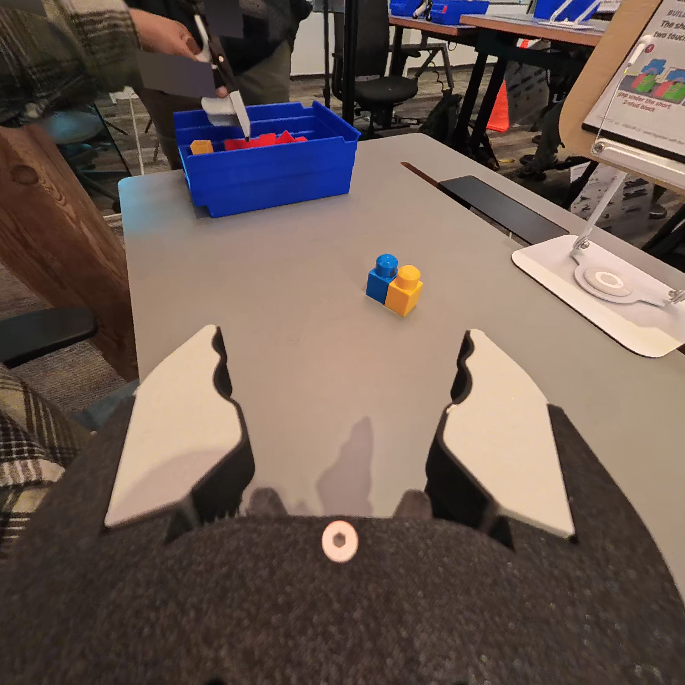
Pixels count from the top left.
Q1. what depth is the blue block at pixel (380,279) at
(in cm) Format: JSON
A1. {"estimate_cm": 36.1}

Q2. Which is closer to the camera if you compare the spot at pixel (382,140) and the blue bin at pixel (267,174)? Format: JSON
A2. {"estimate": "blue bin at pixel (267,174)"}

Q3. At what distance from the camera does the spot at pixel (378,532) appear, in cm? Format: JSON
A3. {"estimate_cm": 5.0}

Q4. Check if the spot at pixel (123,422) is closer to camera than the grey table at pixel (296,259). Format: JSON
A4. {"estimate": true}

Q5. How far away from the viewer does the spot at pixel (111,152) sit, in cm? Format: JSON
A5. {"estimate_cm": 234.2}

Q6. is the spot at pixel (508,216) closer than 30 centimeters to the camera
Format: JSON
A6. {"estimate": false}

